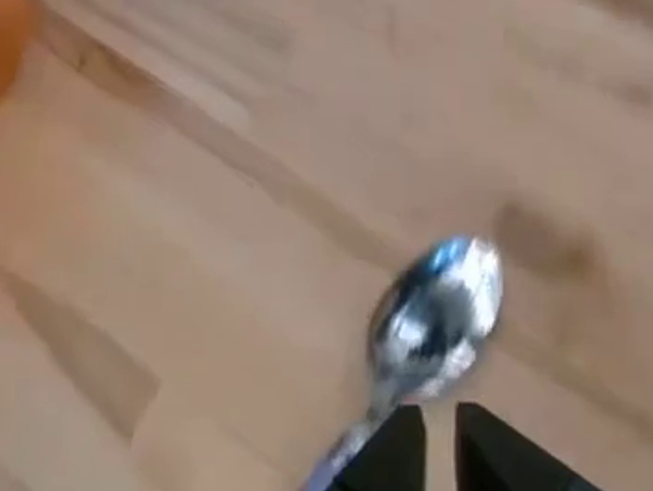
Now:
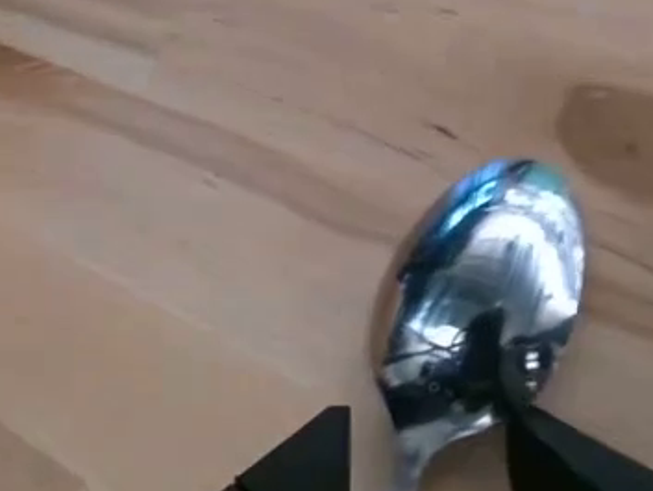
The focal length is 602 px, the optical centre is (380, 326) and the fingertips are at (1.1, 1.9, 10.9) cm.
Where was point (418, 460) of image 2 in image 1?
[384, 400]
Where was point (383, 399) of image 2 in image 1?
[371, 363]
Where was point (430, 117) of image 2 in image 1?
[420, 197]
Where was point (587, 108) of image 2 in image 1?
[512, 215]
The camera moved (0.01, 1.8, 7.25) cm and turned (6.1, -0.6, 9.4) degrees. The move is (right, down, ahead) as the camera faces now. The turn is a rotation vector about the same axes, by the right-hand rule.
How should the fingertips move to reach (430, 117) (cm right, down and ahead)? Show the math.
In image 1: (420, 197)
Lens distortion: small
With the camera's turn undone = (420, 197) rotated by (-6.1, 0.6, -9.4) degrees = (410, 257)
Disparity in y = 257 - 117 = 140 px
Pixels from centre = 257 - 326 = -69 px
Depth = (focal length × move down - pixels from centre × move ahead) / disparity = (602 × 1.8 - (-69) × 7.25) / 140 = (1083.6 - (-500.25)) / 140 = 1583.85 / 140 = 11.3 cm
Right of the camera = (x - centre x) × depth / focal length = (430 - 380) × 11.3 / 602 = 0.9 cm
Down from the camera = (y - centre y) × depth / focal length = (117 - 326) × 11.3 / 602 = -3.9 cm
From the fingertips = (right, down, depth) - fingertips = (0.9, -3.9, 11.3) - (1.1, 1.9, 10.9) = (-0.2, -5.8, 0.4) cm
Between the fingers? no
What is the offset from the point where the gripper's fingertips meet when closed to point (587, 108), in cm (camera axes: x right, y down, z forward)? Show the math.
In image 1: (512, 215)
Lens distortion: small
With the camera's turn undone = (512, 215) rotated by (-6.1, 0.6, -9.4) degrees = (502, 260)
Disparity in y = 260 - 108 = 152 px
Pixels from centre = 260 - 326 = -66 px
Depth = (focal length × move down - pixels from centre × move ahead) / disparity = (602 × 1.8 - (-66) × 7.25) / 152 = (1083.6 - (-478.5)) / 152 = 1562.1 / 152 = 10.3 cm
Right of the camera = (x - centre x) × depth / focal length = (587 - 380) × 10.3 / 602 = 3.5 cm
Down from the camera = (y - centre y) × depth / focal length = (108 - 326) × 10.3 / 602 = -3.7 cm
From the fingertips = (right, down, depth) - fingertips = (3.5, -3.7, 10.3) - (1.1, 1.9, 10.9) = (2.4, -5.6, -0.6) cm
Between the fingers? no
